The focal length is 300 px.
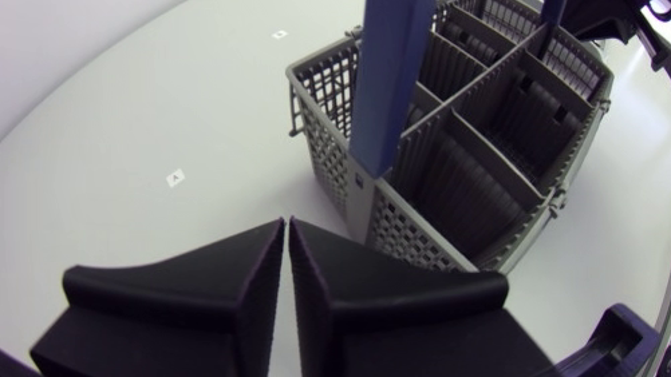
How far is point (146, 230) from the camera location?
241 millimetres

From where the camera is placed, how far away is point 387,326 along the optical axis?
0.138 ft

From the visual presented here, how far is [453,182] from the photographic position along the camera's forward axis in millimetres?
187

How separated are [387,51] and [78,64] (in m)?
0.60

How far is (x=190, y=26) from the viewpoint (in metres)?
0.39

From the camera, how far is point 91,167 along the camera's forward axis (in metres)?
0.28

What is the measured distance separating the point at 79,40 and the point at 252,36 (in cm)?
34.8

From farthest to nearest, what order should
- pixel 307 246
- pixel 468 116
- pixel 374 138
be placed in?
1. pixel 468 116
2. pixel 374 138
3. pixel 307 246

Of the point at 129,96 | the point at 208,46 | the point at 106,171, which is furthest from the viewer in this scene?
the point at 208,46

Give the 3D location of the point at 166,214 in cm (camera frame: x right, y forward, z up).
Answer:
(-15.4, 24.9, -2.8)

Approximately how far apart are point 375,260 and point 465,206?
146mm

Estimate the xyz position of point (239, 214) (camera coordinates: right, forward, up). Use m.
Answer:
(-0.081, 0.248, -0.023)

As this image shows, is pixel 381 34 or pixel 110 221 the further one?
pixel 110 221

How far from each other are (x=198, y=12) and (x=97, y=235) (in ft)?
1.30

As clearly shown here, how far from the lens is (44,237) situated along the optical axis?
9.12 inches

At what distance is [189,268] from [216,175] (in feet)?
0.76

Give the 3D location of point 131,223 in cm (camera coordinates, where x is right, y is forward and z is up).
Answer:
(-19.3, 24.4, -4.0)

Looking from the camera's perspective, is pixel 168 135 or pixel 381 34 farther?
pixel 168 135

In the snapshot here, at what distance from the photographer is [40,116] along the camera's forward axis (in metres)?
0.33

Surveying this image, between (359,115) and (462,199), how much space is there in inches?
4.53

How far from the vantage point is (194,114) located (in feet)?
0.99

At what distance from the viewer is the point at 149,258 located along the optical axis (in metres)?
0.23

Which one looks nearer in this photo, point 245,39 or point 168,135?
point 168,135
